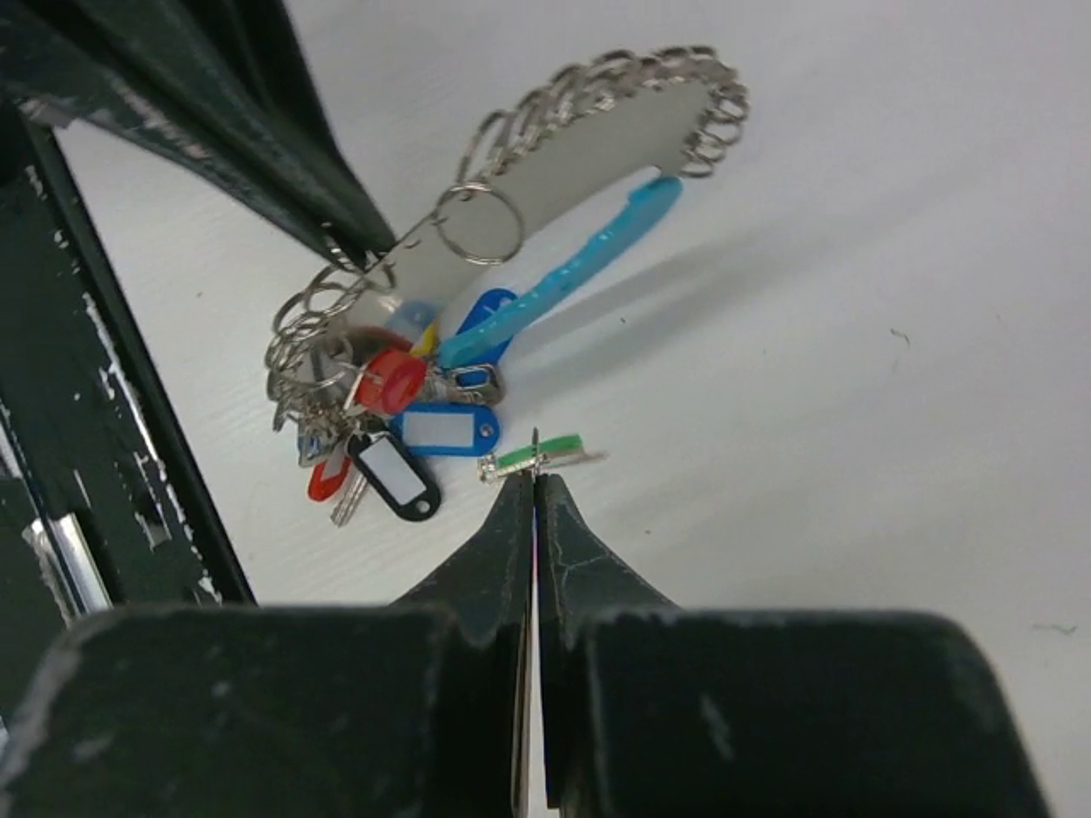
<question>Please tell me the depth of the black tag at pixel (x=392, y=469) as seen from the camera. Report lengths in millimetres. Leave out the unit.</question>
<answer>287</answer>
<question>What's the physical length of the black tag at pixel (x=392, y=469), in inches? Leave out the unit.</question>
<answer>1.8</answer>
